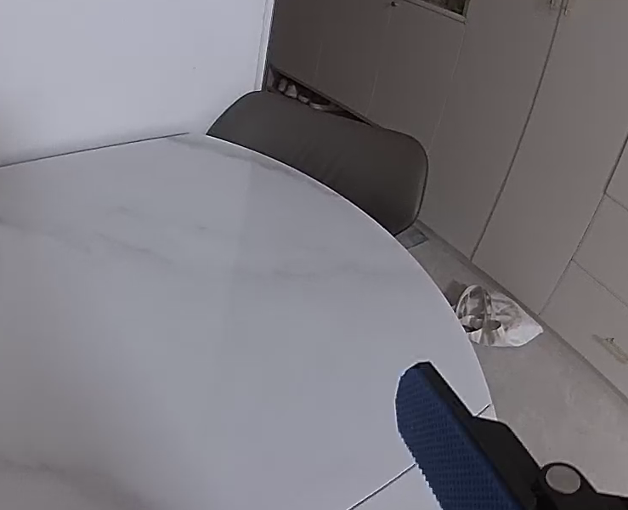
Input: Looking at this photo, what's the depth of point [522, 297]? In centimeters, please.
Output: It's about 208.8 cm away.
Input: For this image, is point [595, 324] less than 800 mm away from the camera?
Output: No.
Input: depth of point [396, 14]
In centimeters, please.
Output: I'd say 216.8 cm.
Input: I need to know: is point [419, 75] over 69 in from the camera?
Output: Yes.
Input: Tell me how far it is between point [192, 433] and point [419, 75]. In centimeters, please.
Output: Just about 202.8 cm.
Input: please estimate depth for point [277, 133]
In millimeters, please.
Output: Around 1084 mm.
